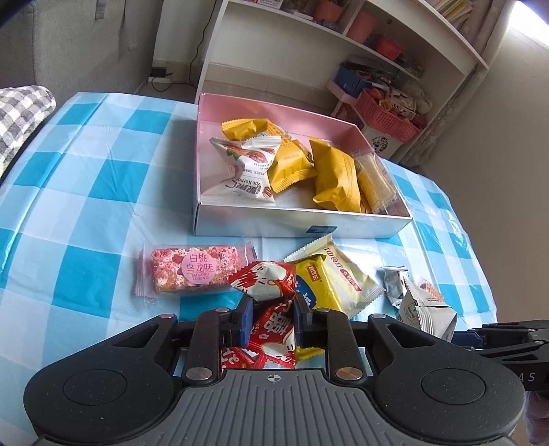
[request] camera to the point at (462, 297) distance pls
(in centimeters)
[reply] 33 centimeters
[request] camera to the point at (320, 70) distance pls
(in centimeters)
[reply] 111 centimeters
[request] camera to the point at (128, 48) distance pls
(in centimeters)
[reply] 45 centimeters
